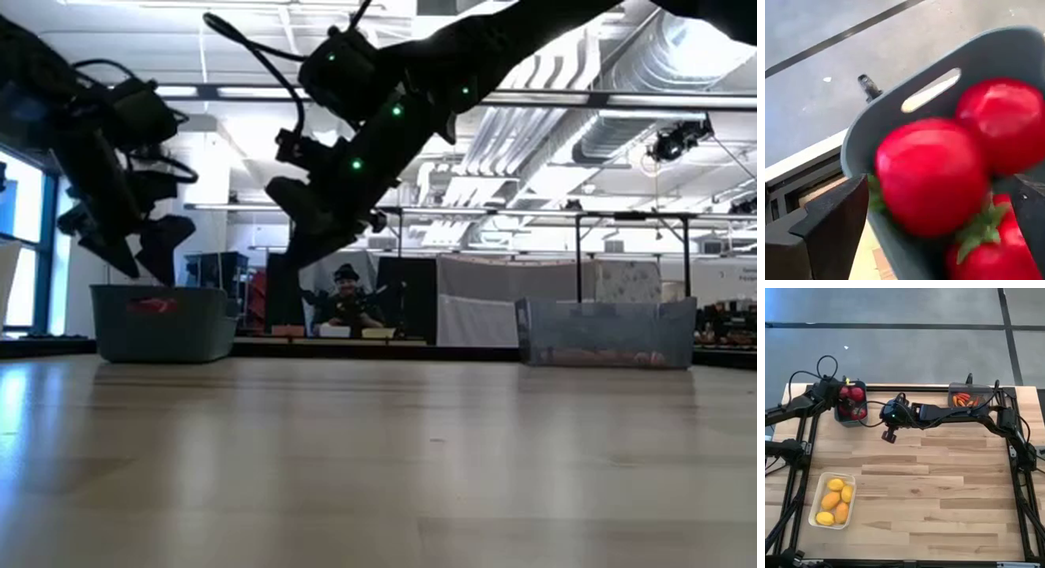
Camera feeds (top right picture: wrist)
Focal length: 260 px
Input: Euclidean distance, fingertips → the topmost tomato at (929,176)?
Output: 0.026 m
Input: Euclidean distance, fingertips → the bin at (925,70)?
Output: 0.081 m
